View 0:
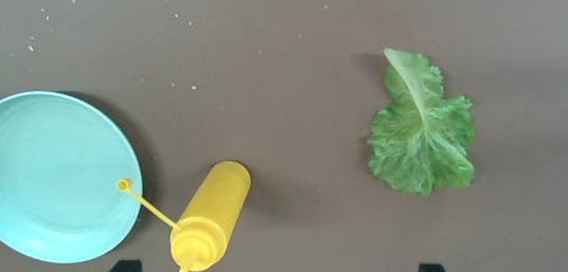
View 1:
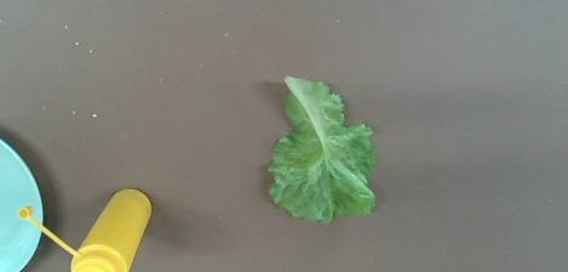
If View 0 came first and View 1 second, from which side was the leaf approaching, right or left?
right
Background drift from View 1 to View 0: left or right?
right
